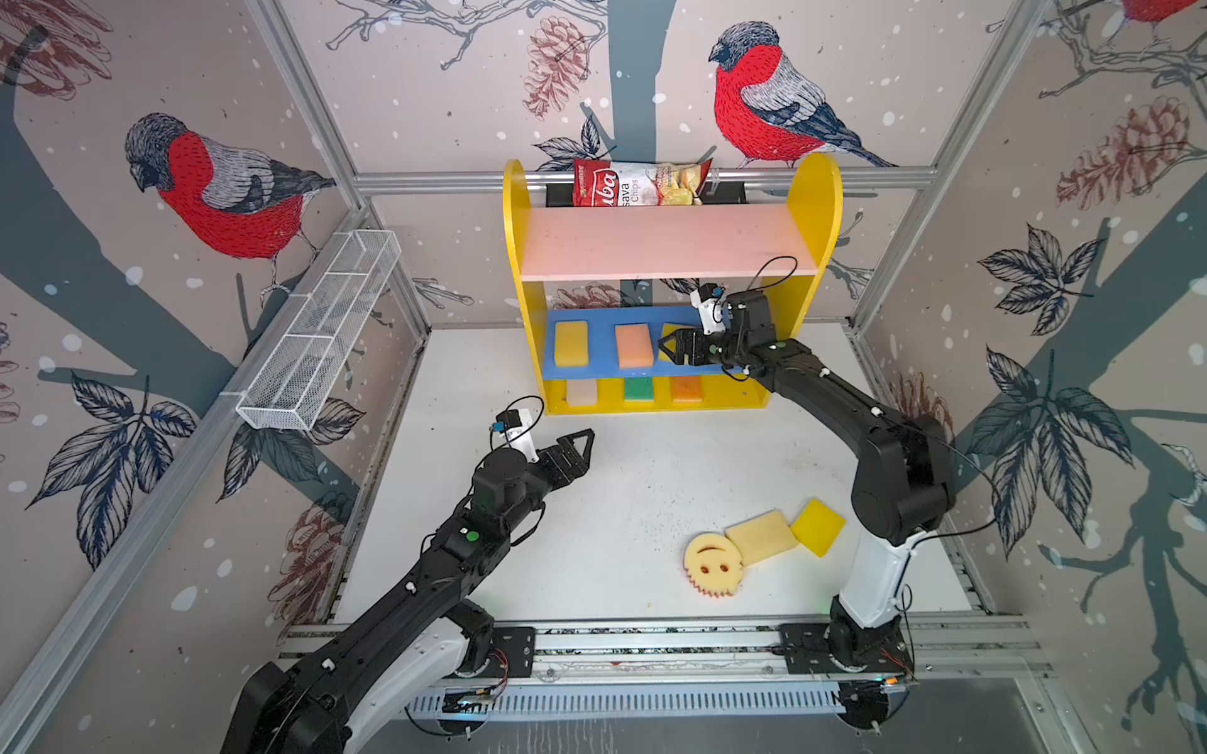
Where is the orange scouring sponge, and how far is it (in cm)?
(686, 389), 106.2 cm
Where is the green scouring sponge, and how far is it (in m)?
(637, 389), 1.067 m
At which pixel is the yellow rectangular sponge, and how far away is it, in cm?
(571, 343), 97.6 cm
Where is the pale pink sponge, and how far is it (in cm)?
(581, 392), 104.8 cm
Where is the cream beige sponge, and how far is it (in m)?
(763, 536), 0.858 m
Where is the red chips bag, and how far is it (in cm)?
(596, 183), 87.5 cm
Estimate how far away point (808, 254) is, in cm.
78.7
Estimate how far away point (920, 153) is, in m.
0.914
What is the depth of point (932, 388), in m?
0.988
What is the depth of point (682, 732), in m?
0.684
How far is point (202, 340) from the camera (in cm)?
63.0
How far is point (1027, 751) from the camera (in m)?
0.684
